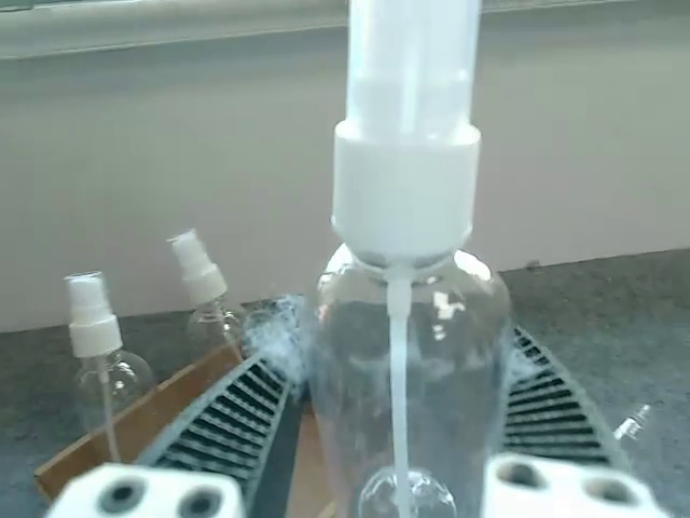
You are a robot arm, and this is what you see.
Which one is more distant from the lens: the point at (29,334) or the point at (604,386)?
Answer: the point at (29,334)
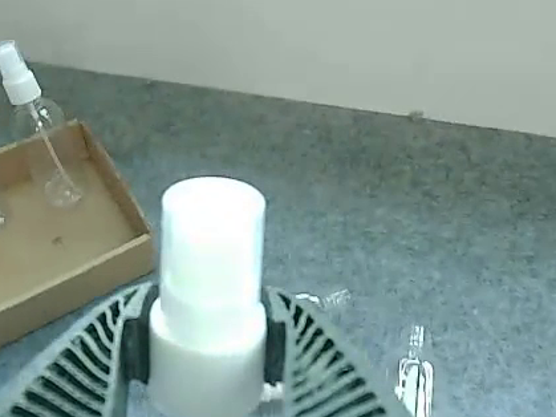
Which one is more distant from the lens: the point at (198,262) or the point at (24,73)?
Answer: the point at (24,73)
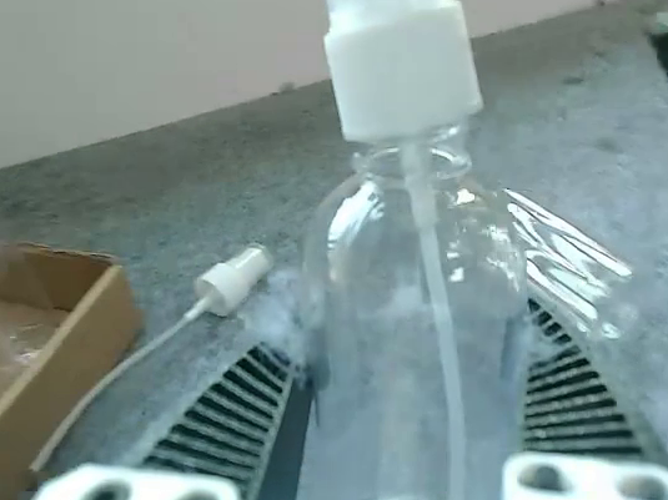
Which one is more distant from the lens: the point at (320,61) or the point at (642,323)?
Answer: the point at (320,61)
